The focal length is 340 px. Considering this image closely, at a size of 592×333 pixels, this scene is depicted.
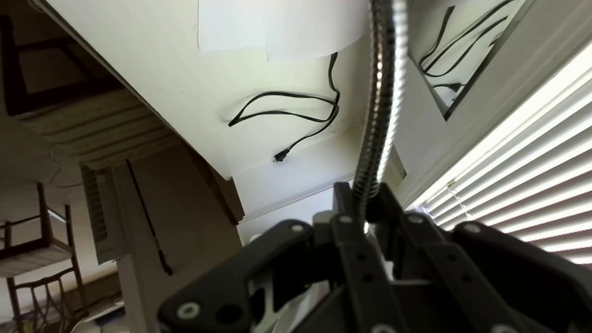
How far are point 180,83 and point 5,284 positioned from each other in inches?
144.24

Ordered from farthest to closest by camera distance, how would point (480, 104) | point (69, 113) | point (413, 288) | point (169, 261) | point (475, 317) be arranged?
point (169, 261), point (69, 113), point (480, 104), point (413, 288), point (475, 317)

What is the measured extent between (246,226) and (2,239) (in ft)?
8.315

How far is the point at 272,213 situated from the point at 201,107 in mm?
348

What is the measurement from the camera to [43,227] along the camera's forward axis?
223.4 cm

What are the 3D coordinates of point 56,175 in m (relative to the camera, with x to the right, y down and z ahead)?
(-1.551, 0.046, 2.179)

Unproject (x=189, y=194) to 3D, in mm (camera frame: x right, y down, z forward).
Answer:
(-578, 138, 1801)

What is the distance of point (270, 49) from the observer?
1.858 ft

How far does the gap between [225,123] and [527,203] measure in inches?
21.76

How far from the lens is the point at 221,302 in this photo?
0.280 ft

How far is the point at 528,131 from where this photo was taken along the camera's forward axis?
390 mm

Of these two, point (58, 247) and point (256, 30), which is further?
point (58, 247)

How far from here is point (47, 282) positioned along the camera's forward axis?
3.069 metres

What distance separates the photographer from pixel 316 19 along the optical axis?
0.539 metres

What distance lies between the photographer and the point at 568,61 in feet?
0.882

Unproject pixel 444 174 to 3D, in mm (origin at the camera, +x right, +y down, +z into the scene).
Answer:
(228, 10, 531)

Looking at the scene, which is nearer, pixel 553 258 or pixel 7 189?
pixel 553 258

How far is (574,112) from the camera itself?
0.328 m

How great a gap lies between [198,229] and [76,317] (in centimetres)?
254.4

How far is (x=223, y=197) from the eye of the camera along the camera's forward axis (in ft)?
3.358

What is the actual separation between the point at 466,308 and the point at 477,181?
52.2 centimetres

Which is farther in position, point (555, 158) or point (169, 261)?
point (169, 261)

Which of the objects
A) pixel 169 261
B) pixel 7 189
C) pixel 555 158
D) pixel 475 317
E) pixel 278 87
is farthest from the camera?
pixel 7 189
